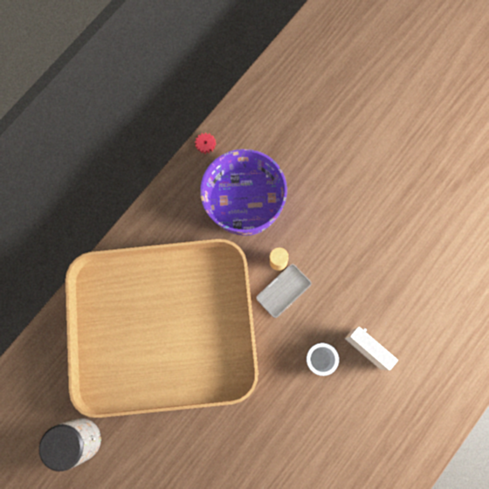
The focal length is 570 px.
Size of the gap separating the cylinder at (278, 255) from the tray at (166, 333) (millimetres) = 44
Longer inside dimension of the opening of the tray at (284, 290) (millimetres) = 94
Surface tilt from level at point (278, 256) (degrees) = 0
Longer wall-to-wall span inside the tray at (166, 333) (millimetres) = 326
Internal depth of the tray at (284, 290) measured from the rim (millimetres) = 8
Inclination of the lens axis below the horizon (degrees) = 78
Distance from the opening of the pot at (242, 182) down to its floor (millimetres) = 65
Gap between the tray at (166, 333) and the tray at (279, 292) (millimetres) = 12
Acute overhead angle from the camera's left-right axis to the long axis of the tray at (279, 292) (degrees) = 43
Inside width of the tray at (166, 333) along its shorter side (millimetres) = 287
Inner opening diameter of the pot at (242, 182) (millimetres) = 152
